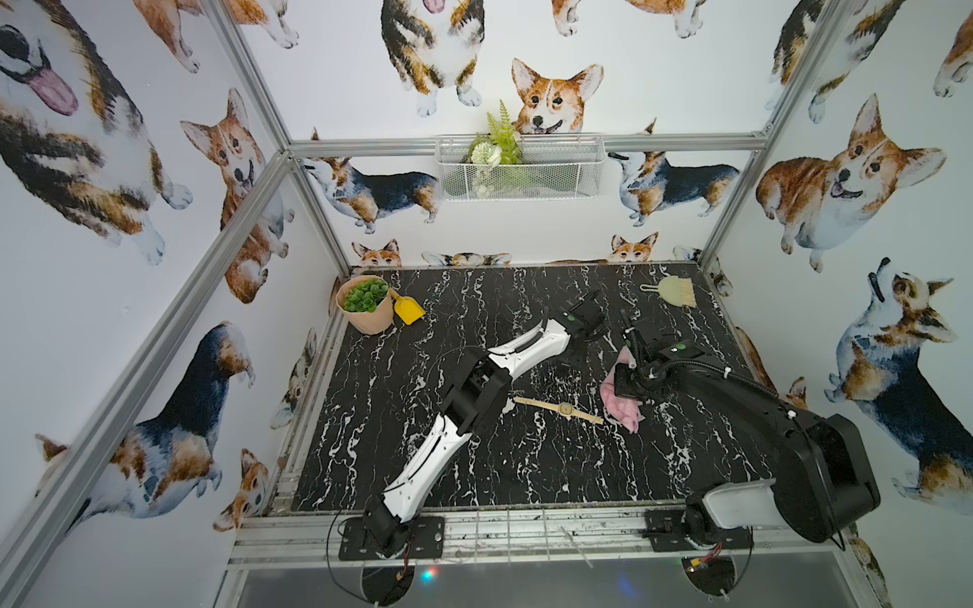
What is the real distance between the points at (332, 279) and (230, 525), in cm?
70.2
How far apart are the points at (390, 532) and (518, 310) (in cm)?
64.7
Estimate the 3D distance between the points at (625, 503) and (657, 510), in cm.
6.3
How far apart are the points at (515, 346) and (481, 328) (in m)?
0.437
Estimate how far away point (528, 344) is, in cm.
66.7
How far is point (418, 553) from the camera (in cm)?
74.4
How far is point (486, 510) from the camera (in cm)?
80.1
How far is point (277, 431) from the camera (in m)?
0.911
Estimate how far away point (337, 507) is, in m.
0.797
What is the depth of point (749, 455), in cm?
85.7
